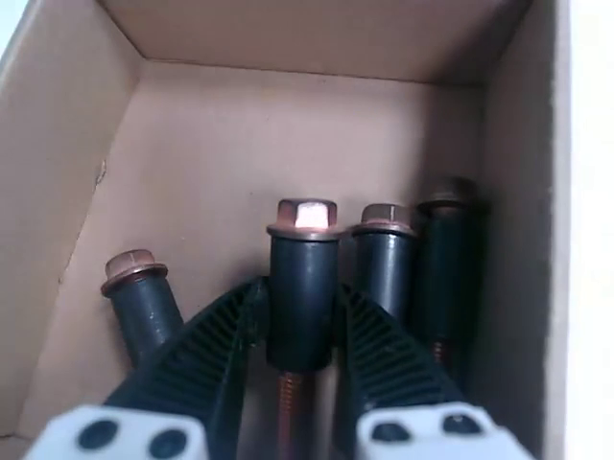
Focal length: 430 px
**The box @ [288, 124] is how far from the camera? No need to be exact.**
about 168 millimeters

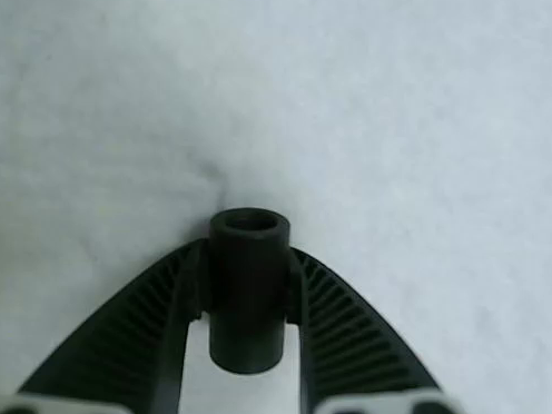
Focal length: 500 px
**The black sleeve @ [249, 289] is how far from the camera? No need to be exact.**
about 128 millimeters

